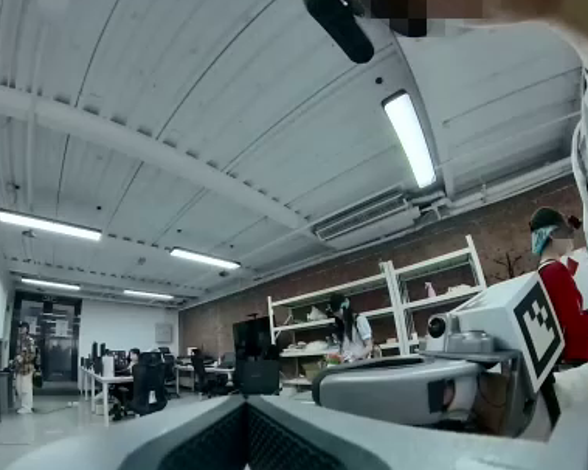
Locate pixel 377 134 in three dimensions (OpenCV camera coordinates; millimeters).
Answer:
(847, -1008, 2339)

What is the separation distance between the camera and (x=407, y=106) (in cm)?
160.5

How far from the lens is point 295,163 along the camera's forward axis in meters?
2.551

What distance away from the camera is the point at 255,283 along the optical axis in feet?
16.693

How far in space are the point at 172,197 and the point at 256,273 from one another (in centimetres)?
290.7

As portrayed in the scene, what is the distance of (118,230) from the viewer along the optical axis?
9.486 ft

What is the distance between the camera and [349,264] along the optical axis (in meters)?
4.008

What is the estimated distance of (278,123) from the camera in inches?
80.84

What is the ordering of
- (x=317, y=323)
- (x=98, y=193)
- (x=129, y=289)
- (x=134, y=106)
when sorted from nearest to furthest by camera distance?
(x=134, y=106), (x=98, y=193), (x=317, y=323), (x=129, y=289)

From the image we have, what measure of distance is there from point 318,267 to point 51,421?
5239 millimetres

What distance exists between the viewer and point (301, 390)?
3.410 metres

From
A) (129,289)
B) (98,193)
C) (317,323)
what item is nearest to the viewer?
(98,193)

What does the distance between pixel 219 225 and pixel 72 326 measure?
463.0 cm

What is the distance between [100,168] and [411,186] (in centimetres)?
366.7

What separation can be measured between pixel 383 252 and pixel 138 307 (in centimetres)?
543.1

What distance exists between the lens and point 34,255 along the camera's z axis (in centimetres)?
272.2

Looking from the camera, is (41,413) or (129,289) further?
(129,289)

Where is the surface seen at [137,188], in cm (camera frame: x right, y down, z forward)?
(-172.8, -59.7, 228.9)

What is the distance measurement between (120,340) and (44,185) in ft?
13.147

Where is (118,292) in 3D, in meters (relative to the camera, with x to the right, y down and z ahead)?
(-3.909, 1.189, 4.195)

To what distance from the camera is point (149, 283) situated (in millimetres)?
4868

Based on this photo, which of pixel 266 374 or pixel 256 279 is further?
pixel 256 279

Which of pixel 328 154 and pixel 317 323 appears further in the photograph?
pixel 317 323
